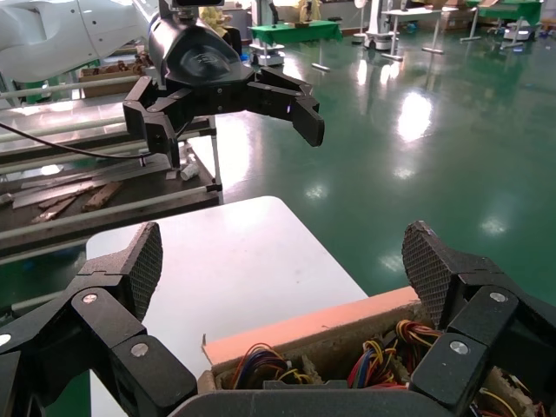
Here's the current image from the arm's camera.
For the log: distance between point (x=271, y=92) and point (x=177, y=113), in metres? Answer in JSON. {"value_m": 0.082}
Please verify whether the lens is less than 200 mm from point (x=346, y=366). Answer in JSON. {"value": false}
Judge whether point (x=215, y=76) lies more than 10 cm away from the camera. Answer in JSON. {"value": true}
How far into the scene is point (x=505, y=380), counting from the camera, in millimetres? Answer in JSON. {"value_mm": 402}
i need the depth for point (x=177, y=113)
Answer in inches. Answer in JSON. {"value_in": 12.1}
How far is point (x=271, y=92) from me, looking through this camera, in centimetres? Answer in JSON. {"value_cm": 32.7}
